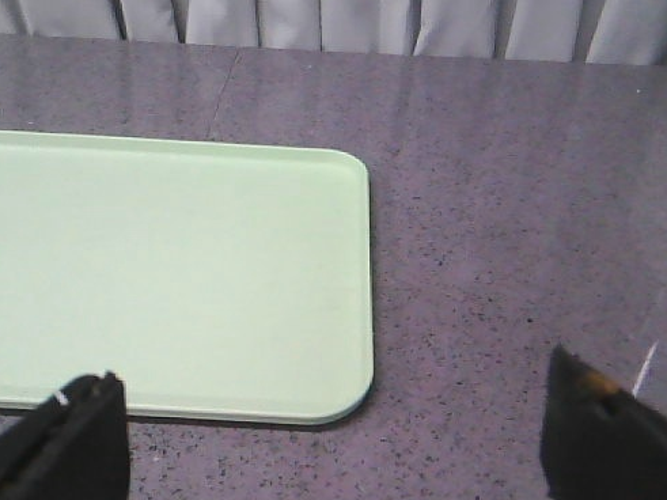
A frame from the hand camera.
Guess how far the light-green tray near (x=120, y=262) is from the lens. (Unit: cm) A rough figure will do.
about 43 cm
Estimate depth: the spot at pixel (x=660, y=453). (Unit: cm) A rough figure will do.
about 8 cm
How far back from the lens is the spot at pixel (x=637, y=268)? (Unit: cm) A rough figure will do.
about 46 cm
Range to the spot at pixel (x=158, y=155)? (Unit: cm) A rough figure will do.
about 54 cm
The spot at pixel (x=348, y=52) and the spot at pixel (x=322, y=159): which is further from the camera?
the spot at pixel (x=348, y=52)
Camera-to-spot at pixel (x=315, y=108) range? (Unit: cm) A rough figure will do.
about 62 cm
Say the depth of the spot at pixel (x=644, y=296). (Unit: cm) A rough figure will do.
about 43 cm
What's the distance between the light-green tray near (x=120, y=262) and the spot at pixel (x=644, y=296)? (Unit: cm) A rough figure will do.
about 34 cm
